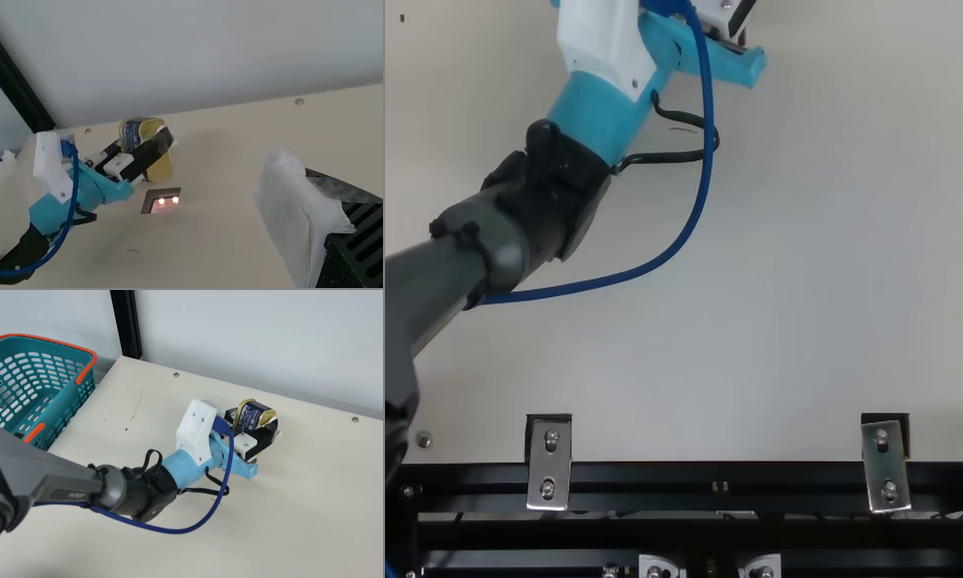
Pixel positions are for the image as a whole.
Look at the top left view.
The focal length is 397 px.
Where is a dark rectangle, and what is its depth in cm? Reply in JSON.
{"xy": [152, 197], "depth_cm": 66.1}
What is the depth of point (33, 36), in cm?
78.5
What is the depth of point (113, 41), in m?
0.756
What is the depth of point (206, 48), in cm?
72.8
